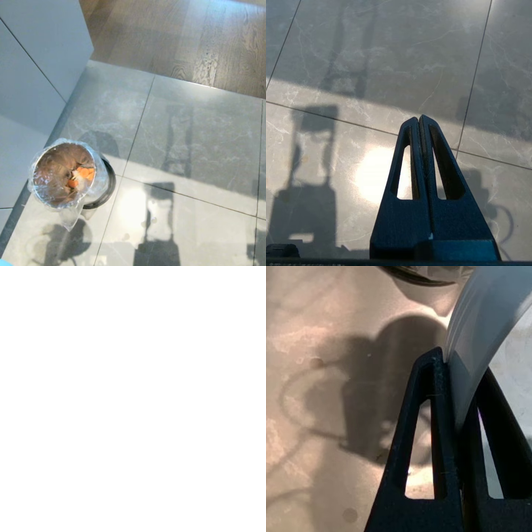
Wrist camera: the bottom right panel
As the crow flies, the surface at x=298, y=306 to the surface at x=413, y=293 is 17 cm.
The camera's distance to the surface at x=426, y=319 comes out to 64 cm.
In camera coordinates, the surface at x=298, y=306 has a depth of 63 cm.
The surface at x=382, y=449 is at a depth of 66 cm.
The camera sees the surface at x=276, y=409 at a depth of 65 cm.
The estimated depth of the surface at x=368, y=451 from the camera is 66 cm.
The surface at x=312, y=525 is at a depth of 67 cm.
